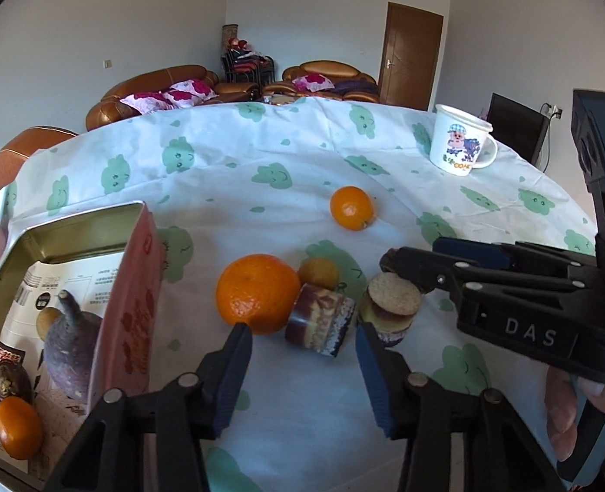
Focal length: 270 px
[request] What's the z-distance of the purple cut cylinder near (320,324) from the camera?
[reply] It's roughly 122 mm from the lens.
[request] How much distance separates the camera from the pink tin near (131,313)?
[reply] Roughly 116 mm from the viewpoint.
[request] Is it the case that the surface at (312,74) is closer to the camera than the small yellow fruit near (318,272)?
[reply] no
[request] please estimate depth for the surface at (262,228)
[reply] Around 217 mm.
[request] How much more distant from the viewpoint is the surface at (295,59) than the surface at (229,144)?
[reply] 3132 mm.
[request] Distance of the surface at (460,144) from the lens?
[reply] The surface at (460,144) sits about 325 mm away.
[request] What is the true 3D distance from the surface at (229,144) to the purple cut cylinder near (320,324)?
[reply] Roughly 293 mm in a straight line.
